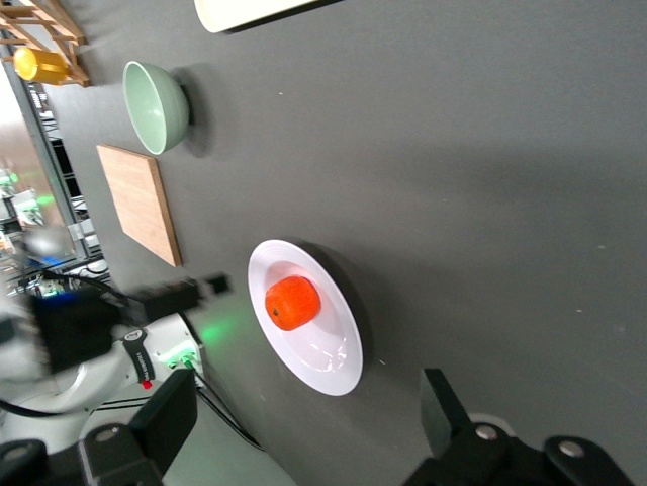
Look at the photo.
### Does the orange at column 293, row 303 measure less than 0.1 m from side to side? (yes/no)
yes

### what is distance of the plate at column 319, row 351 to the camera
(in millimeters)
537 mm

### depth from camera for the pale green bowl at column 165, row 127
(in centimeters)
55.3 cm

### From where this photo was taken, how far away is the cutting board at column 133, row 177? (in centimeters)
85.6 cm

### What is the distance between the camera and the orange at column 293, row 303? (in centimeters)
48.2 cm

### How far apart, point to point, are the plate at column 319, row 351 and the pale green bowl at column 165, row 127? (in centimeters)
38.3 cm

